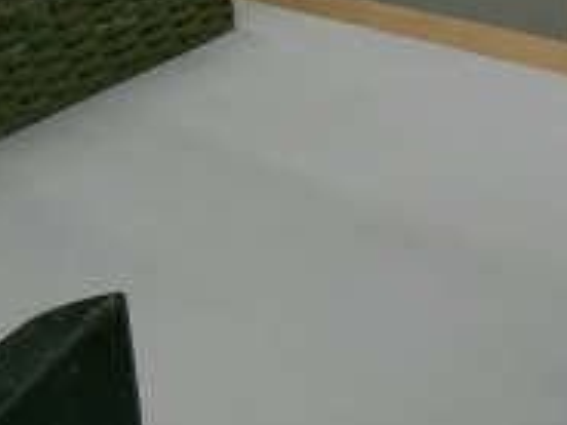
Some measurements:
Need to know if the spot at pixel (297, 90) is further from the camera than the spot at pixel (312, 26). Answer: No
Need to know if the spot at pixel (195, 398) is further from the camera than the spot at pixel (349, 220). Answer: No
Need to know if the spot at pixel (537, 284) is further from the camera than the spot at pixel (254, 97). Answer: No
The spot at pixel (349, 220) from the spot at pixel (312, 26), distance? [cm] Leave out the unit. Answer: 27.2
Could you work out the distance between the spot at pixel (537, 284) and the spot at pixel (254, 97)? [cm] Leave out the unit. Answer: 26.2
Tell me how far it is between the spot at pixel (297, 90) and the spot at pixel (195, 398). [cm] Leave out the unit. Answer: 27.0
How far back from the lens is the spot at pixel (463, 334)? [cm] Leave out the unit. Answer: 27.8
